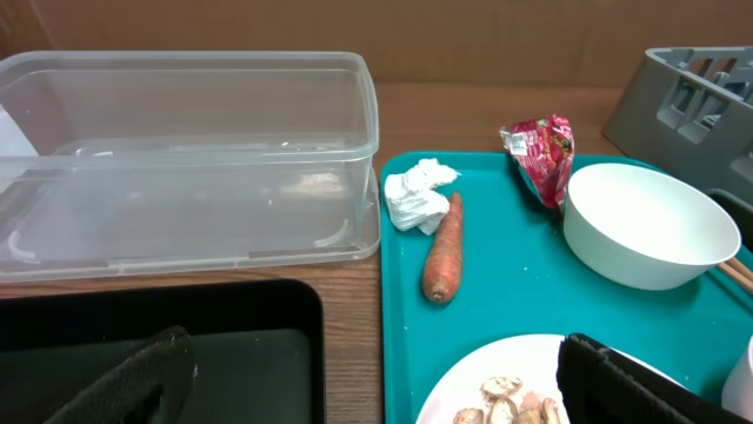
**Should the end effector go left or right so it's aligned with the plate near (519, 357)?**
That's right.

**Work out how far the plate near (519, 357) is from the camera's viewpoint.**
About 23.4 centimeters from the camera.

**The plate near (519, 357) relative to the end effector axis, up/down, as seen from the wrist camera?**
11.1 centimeters down in the wrist view.

